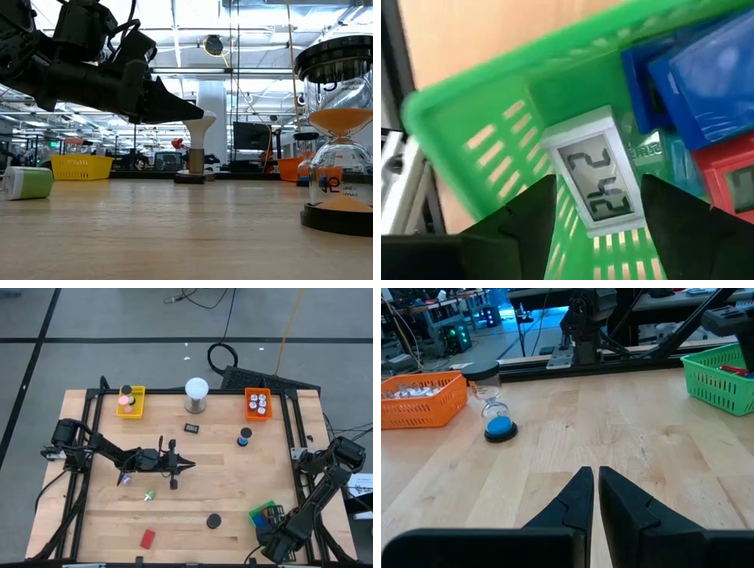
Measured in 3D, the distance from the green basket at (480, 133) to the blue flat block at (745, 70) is 8.1 cm.
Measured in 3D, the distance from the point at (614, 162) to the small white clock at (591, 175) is 1.2 cm.
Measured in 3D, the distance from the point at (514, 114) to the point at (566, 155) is 2.8 cm.
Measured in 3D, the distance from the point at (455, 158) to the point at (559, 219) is 6.6 cm.
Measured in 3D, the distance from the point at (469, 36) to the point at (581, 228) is 10.6 cm.
